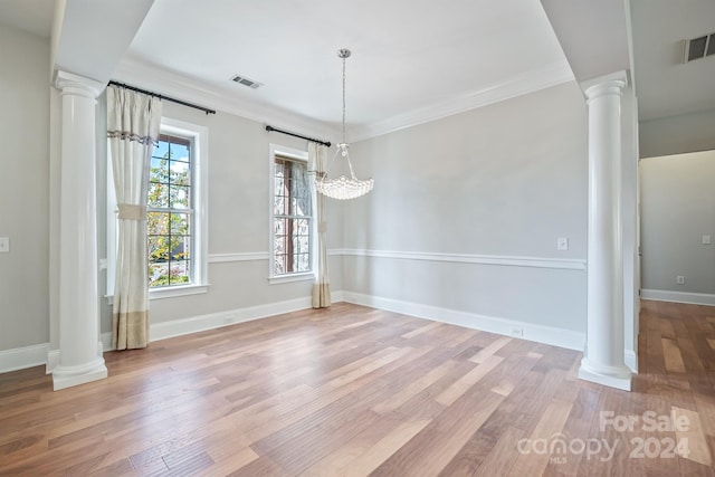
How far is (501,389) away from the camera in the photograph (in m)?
2.51

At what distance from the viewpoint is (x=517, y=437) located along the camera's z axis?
1916 mm

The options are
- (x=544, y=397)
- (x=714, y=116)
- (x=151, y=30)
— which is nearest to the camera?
(x=544, y=397)

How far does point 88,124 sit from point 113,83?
2.87ft

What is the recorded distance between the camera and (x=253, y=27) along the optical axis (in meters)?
2.74

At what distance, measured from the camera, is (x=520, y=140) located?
3.72m

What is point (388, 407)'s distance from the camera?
7.41 feet

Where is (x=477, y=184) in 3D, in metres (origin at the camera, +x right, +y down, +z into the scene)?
(1.50, -0.67, 4.07)

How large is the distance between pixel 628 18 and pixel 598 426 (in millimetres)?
2491

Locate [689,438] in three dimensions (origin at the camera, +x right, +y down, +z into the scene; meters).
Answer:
(1.94, 1.17, 1.90)

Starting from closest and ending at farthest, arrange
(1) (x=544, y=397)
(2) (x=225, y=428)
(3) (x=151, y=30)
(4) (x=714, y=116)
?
(2) (x=225, y=428)
(1) (x=544, y=397)
(3) (x=151, y=30)
(4) (x=714, y=116)

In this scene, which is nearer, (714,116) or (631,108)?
(631,108)

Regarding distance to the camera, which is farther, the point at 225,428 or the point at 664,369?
the point at 664,369

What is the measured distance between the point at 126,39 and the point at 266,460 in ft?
9.15

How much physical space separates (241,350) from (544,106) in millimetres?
4127

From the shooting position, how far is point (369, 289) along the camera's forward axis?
5324 millimetres

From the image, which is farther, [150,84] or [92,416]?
[150,84]

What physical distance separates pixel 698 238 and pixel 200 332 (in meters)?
7.89

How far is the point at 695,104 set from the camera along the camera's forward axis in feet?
13.5

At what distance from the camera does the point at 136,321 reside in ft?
10.9

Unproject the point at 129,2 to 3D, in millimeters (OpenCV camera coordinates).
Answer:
(-1308, -1349, 1864)

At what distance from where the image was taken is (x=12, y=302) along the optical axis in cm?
281

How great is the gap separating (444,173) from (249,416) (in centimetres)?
357
